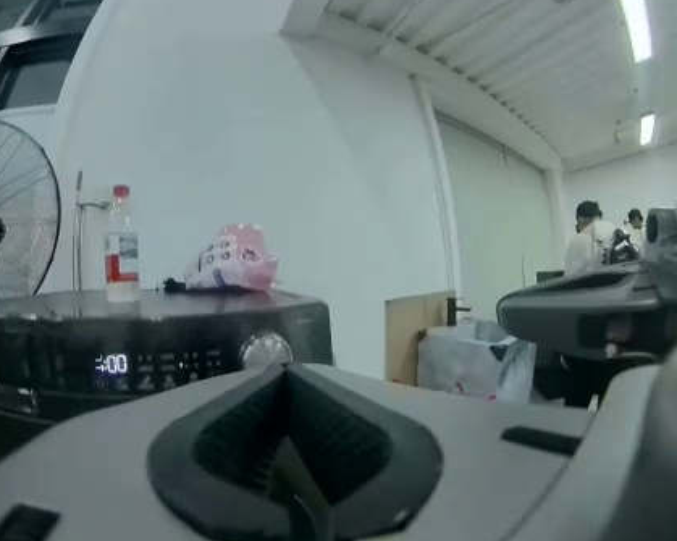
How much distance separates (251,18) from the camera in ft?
3.140

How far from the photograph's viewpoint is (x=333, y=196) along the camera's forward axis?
1213 millimetres

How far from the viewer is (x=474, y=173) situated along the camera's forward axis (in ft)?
7.336

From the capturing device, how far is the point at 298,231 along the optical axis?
1110mm

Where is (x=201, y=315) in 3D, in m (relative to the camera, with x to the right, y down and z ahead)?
(-0.154, 0.056, 0.250)

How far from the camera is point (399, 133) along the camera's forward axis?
1.506 metres

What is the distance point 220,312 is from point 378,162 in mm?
1372

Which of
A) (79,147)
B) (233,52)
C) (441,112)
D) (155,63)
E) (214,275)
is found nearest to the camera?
(214,275)

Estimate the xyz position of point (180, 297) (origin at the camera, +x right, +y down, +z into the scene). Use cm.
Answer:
(-27.8, 5.6, 37.7)

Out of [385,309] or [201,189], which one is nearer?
[201,189]

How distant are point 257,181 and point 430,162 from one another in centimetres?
127.1

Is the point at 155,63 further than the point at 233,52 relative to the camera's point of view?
No

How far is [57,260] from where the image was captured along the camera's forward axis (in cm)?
54.3

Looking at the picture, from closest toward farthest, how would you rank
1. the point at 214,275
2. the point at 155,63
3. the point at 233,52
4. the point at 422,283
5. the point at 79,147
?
the point at 214,275 → the point at 79,147 → the point at 155,63 → the point at 233,52 → the point at 422,283

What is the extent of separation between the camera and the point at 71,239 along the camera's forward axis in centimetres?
57.4

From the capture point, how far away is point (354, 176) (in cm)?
128.7

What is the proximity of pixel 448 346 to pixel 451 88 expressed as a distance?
209.7 centimetres

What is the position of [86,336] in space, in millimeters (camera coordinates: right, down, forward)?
(-261, 82, 173)

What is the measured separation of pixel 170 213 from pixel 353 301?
95.3cm

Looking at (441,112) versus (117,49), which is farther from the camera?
(441,112)

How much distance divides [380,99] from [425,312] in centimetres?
141.0

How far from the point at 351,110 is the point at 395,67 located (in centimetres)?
76.1

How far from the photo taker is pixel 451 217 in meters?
1.689
